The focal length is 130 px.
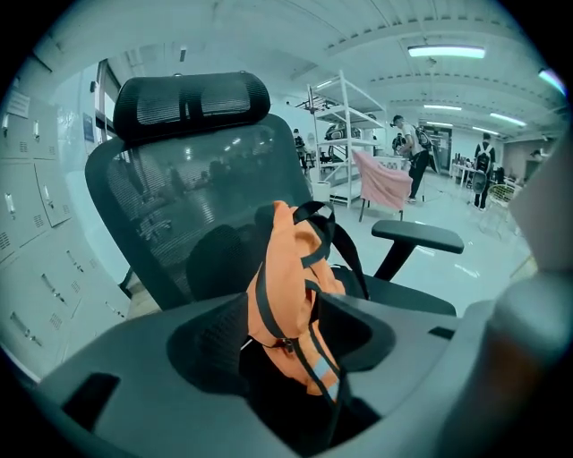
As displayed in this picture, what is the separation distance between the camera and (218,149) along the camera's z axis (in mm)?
255

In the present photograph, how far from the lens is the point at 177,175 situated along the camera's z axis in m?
0.206

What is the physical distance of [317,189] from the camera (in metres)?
2.041

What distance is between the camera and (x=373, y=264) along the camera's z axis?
1.011 m

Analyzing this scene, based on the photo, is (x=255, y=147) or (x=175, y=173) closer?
(x=175, y=173)

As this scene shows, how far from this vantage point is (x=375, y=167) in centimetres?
119.3

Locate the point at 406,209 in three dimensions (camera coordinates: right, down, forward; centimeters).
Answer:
(194.8, -32.3, 175.3)

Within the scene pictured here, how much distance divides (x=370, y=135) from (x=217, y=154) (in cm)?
405.4

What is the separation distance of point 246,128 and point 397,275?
53.30 inches

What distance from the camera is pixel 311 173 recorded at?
2.097m

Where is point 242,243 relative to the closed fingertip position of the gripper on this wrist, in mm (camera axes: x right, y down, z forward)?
(-99, -24, 163)

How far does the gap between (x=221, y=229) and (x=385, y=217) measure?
202.9 centimetres

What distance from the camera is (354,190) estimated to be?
2143 mm

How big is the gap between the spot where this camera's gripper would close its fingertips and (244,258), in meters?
0.189

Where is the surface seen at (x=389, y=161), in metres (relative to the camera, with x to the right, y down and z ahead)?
(1.613, -1.064, 1.676)

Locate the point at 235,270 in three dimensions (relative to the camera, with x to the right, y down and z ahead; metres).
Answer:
(-0.101, 0.083, 0.260)

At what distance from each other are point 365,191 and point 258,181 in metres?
1.495

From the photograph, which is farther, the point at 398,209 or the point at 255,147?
the point at 398,209

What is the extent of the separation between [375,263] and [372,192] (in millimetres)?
813

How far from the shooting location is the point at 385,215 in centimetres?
169.0

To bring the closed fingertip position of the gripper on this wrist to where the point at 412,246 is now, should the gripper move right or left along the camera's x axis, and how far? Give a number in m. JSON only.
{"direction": "right", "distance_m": 0.329}

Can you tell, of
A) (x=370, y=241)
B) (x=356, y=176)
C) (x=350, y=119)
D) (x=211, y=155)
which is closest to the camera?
(x=211, y=155)

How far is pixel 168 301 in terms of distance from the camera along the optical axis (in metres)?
0.180

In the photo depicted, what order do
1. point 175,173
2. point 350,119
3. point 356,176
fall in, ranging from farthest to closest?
point 356,176 > point 350,119 > point 175,173

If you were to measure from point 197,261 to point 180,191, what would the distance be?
0.437 ft

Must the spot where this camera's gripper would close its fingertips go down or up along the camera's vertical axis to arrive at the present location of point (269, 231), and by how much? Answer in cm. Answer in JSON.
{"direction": "up", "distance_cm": 5.0}
